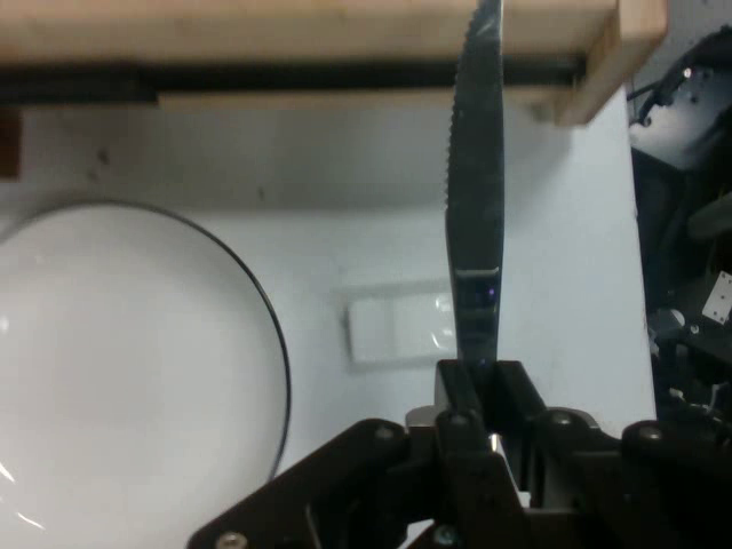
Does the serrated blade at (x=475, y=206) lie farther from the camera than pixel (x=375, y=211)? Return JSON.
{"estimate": false}
